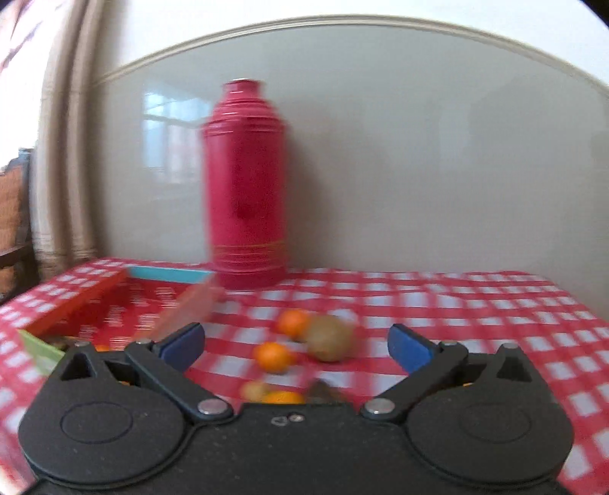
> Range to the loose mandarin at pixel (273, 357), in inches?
10.1 inches.
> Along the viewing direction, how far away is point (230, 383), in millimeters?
249 millimeters.
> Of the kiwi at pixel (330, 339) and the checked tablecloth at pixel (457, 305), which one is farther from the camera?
The checked tablecloth.
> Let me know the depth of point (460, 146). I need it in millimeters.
461 millimeters.
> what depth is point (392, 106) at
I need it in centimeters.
46.9 centimeters.
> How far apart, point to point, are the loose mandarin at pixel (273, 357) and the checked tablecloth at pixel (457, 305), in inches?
11.5 inches.
